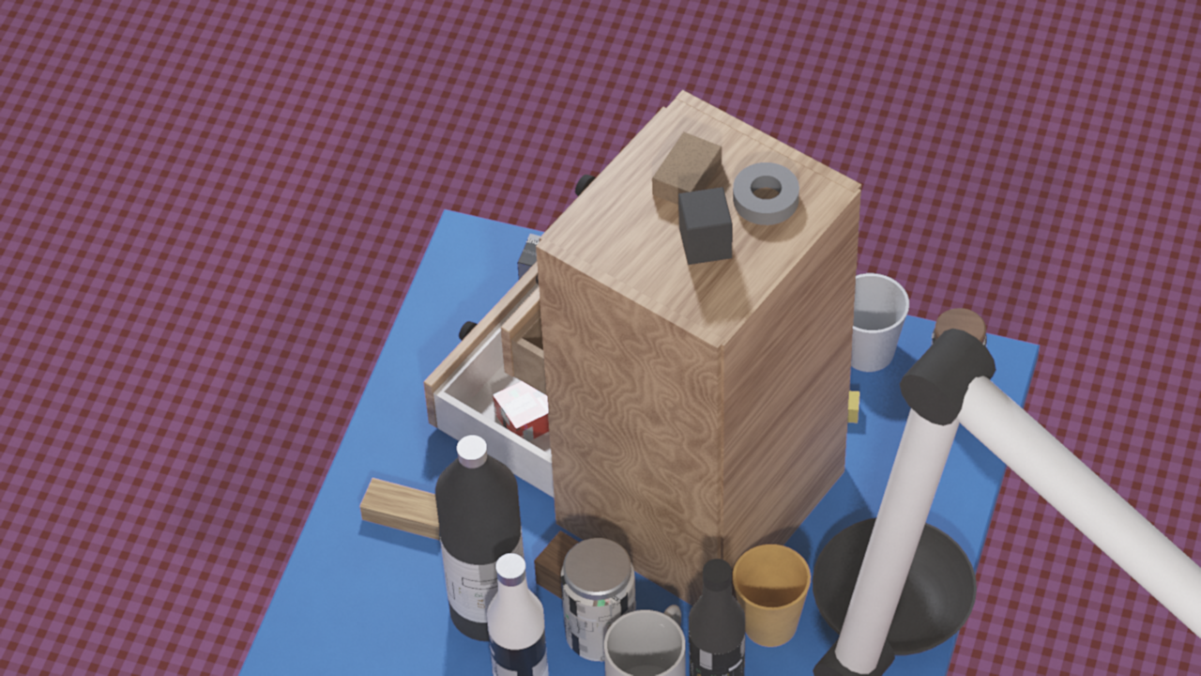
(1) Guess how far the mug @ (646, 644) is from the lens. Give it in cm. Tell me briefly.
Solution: Somewhere near 343 centimeters.
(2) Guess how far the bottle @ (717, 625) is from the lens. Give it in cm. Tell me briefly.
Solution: Somewhere near 331 centimeters.
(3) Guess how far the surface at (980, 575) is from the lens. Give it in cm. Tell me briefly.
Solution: Somewhere near 451 centimeters.
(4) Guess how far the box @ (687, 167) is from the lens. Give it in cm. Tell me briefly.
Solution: Somewhere near 320 centimeters.
